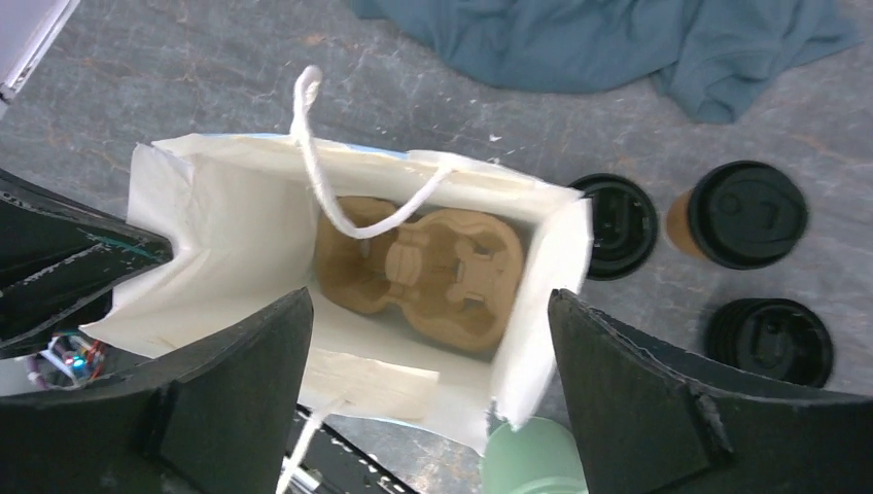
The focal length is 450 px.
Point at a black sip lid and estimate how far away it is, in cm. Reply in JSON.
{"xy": [626, 216], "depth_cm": 35.3}
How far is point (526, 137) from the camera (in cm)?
46.7
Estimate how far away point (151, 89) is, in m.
0.507
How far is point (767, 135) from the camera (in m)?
0.446
